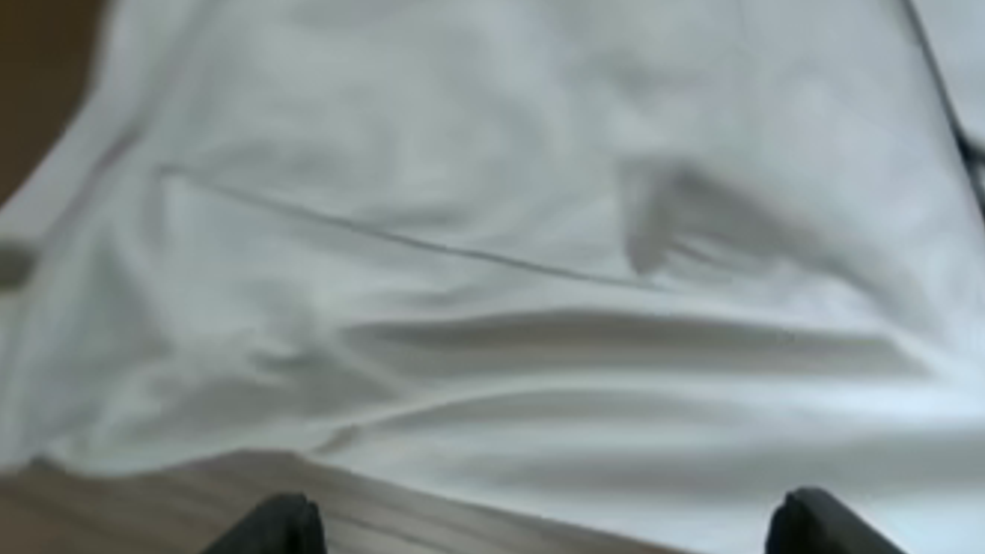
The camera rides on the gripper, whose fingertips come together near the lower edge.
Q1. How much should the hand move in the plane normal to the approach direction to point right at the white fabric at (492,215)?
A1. left: 1.3 centimeters, down: 2.9 centimeters

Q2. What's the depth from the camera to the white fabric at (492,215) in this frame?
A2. around 22.2 centimeters

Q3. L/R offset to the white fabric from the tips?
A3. left: 1.3 centimeters

